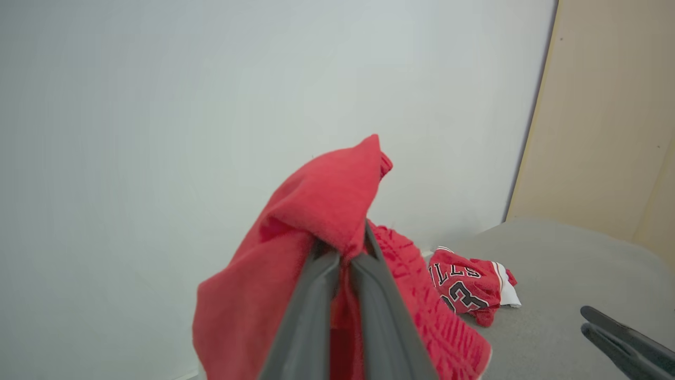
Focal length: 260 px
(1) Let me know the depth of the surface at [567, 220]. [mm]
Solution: The depth is 1154 mm.
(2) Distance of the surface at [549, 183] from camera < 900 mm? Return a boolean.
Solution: false
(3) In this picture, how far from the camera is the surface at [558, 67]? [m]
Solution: 1.104 m.
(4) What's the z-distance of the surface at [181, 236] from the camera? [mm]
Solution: It's 543 mm away.
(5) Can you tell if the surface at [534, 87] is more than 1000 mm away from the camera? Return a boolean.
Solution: true
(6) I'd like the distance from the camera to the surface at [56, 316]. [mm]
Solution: Estimated at 442 mm.
